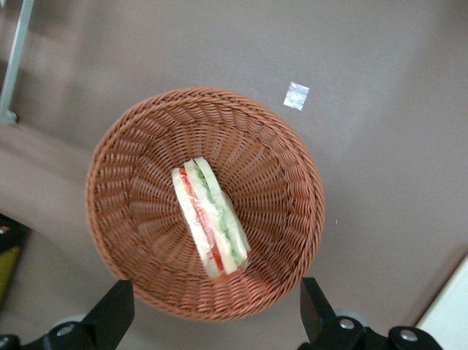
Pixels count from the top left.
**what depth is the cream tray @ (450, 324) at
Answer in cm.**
I'd estimate 39.7 cm.

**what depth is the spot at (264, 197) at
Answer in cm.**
I'd estimate 37.4 cm.

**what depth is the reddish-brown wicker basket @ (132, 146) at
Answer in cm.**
I'd estimate 35.8 cm.

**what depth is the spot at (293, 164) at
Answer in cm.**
I'd estimate 33.8 cm.

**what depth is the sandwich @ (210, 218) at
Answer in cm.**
I'd estimate 30.1 cm.

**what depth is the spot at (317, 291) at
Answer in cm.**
I'd estimate 12.9 cm.

